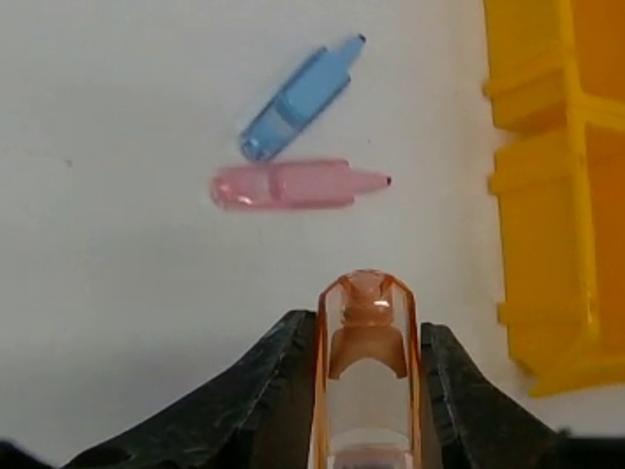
Need depth of pixel column 249, row 231 from the camera. Report lengths in cm. Just the number.

37.3

Verify: pixel column 57, row 374 has smaller depth from the camera than pixel column 375, row 450.

nope

What's the length of the vector from pixel column 57, row 374 to pixel column 249, row 231, in cm? Just the number.

11.6

Say how far pixel column 20, row 281 is from pixel column 585, row 46. Report lengths in cm. Just the number.

44.5

